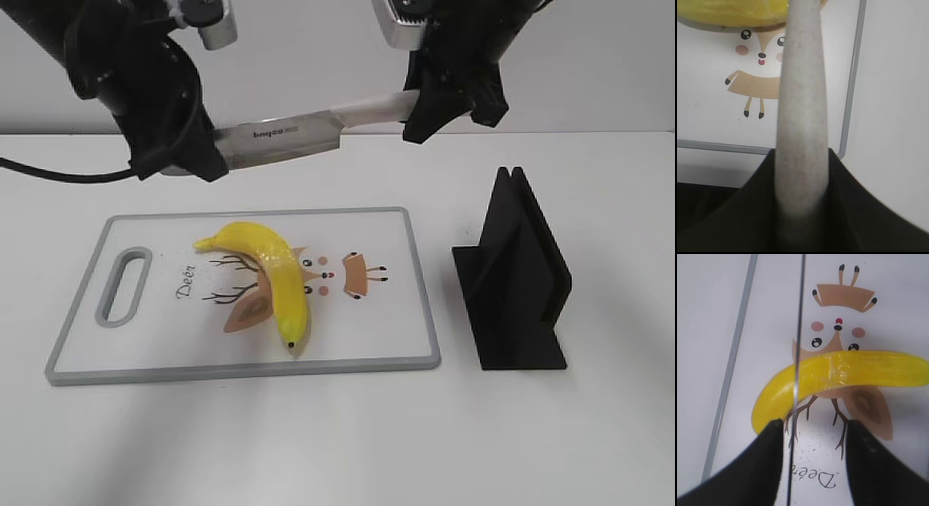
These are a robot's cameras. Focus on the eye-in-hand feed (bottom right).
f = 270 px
Q1. Determine the displacement, expressed in the gripper frame, that brings the fingertips to the thin blade at (799, 326). (Unit: inches) Format: JSON Count right and up and forward as positive.
A1. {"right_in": -0.5, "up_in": 0.5, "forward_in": 7.3}

